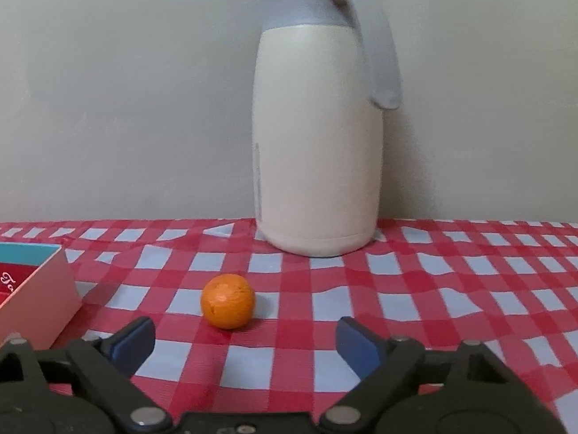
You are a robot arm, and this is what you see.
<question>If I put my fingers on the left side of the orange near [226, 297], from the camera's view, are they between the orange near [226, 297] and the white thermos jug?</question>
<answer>no</answer>
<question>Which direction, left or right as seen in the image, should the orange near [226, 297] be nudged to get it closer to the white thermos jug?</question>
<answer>right</answer>
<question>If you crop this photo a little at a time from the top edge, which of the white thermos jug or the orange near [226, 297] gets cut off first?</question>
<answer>the white thermos jug</answer>
